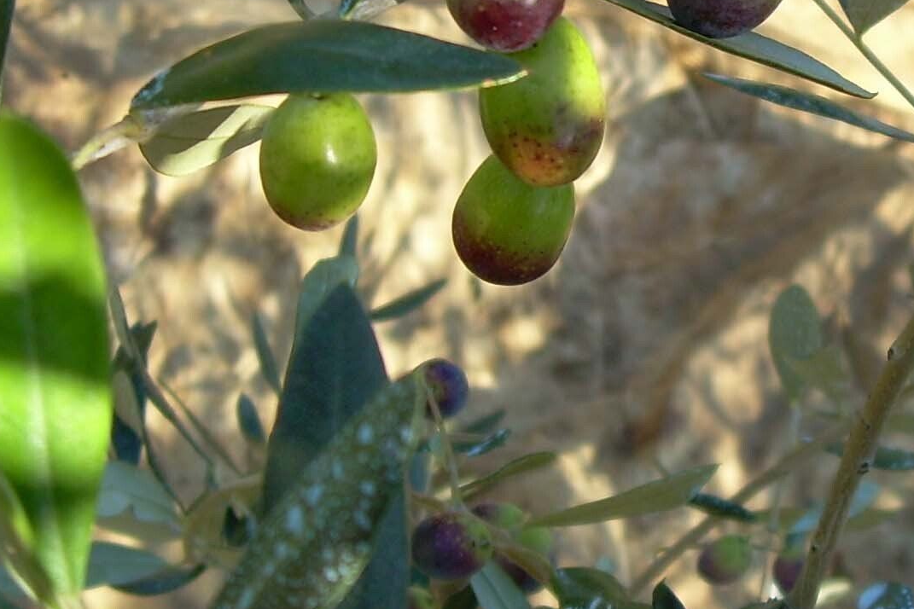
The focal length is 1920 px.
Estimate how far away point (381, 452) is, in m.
0.248
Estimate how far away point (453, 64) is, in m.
0.219
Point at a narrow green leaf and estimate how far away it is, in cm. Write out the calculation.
Position in the image: (31, 335)
Edge pixels: (5, 115), (70, 594)
Apparent span = √((70 - 5)² + (594 - 115)²) = 483 px
Real span ≈ 5.3 cm
Distance = focal length × real span / apparent span = 1920 × 5.3 / 483 = 21.1 cm
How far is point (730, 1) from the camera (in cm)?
26.1
